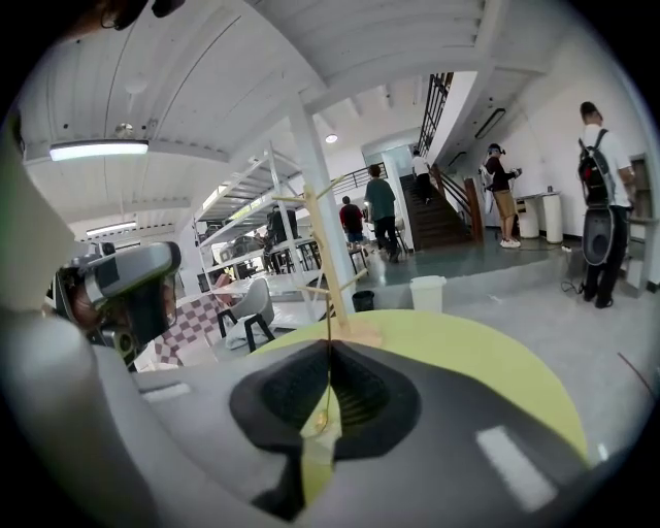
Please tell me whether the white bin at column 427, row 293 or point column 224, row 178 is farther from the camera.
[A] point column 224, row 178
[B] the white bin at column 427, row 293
A

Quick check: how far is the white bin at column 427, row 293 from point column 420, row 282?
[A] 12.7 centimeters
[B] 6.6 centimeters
A

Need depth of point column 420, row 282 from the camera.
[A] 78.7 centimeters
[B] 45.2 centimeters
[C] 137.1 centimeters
C

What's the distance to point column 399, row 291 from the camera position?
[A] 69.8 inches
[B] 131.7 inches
A

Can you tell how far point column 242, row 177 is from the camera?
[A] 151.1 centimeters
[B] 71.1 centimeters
A

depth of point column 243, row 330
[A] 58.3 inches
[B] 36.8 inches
B

